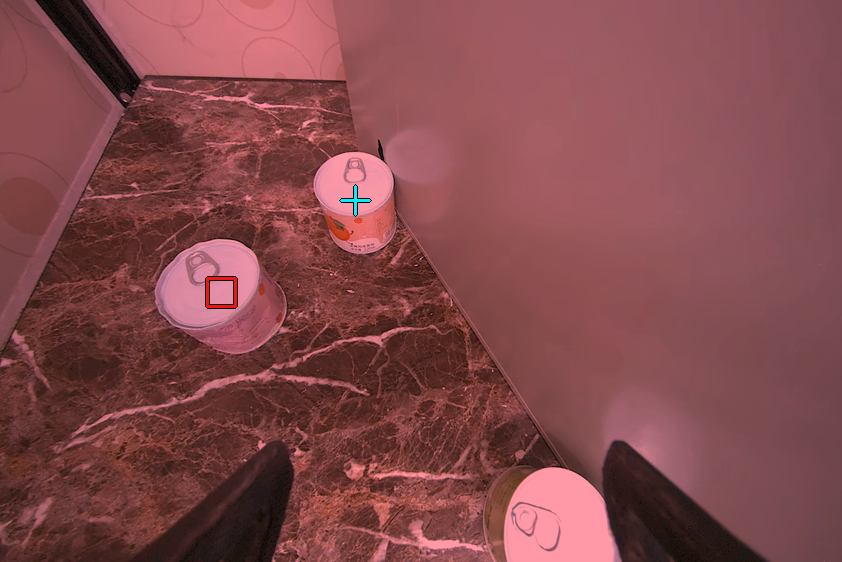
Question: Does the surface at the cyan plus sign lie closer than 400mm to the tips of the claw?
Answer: Yes.

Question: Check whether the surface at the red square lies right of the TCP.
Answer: No.

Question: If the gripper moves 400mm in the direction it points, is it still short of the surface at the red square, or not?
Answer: No.

